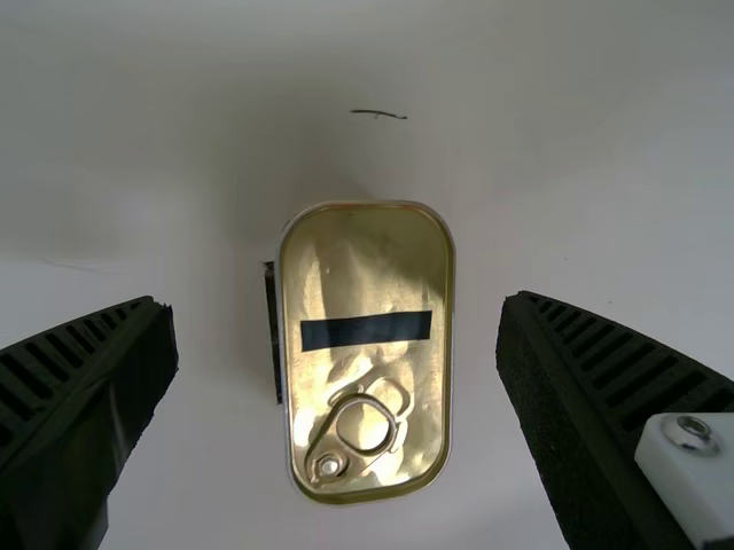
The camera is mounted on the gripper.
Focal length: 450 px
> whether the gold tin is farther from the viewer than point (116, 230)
No.
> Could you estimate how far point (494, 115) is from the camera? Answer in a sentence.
Its depth is about 18.9 centimetres.
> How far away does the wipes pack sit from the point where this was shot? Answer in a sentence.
I can't see the wipes pack here.
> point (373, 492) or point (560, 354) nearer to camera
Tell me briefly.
Point (560, 354), I think.
